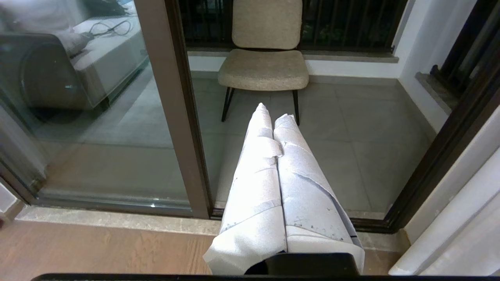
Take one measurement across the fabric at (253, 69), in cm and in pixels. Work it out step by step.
Real size ~ 62.2 cm
Edges: (220, 69), (307, 71)
Size in pixels = sqrt((307 - 220)**2 + (71 - 69)**2) = 87 px
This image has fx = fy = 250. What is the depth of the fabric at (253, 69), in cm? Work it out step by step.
Distance from the camera = focal length * real size / size in pixels = 250 * 62.2 / 87 = 178.7 cm
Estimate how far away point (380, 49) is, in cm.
219.3
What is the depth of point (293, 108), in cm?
202.2
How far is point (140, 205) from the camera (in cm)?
128.3
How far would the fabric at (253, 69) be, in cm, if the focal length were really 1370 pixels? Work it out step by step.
Distance from the camera = focal length * real size / size in pixels = 1370 * 62.2 / 87 = 979.5 cm
